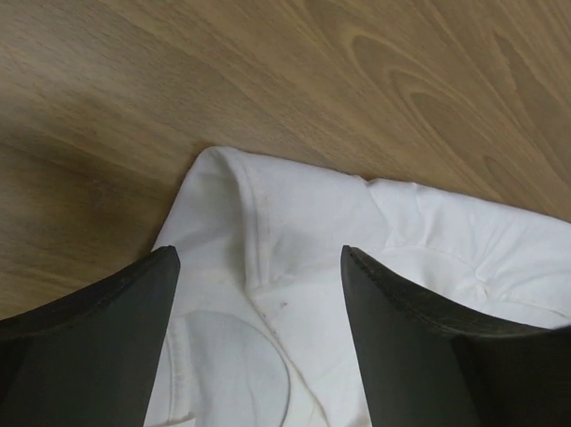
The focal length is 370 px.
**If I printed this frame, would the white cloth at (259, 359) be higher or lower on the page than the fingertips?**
lower

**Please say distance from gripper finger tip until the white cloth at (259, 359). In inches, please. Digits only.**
3.8

